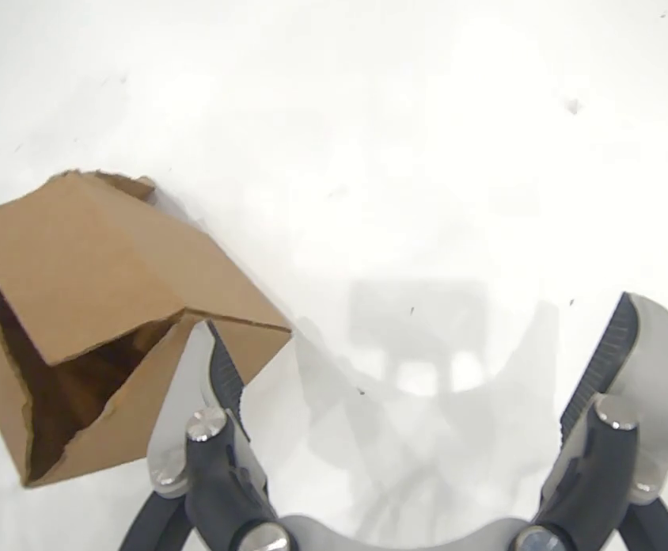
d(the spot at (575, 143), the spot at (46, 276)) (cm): 23.2
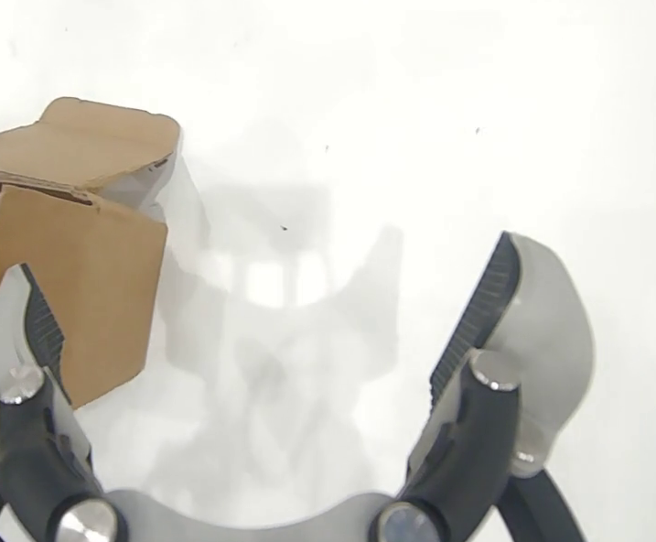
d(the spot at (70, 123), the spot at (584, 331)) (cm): 24.3
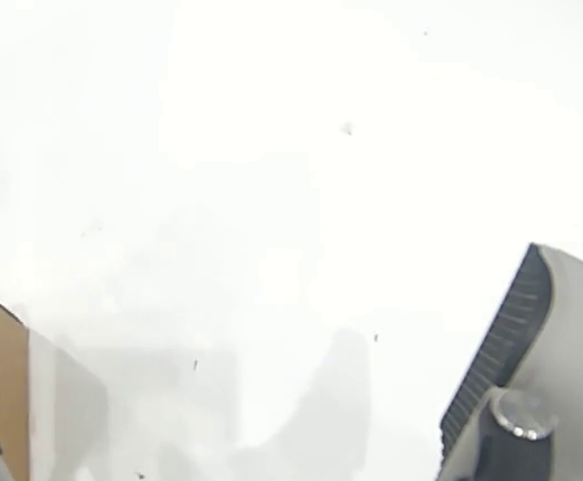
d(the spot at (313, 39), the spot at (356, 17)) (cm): 3.1
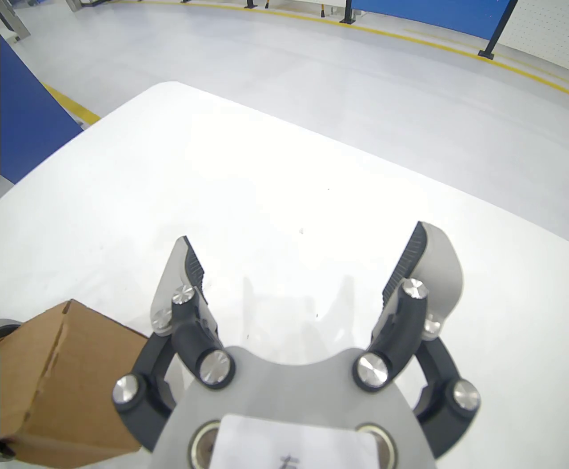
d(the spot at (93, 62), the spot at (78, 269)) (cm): 360.8
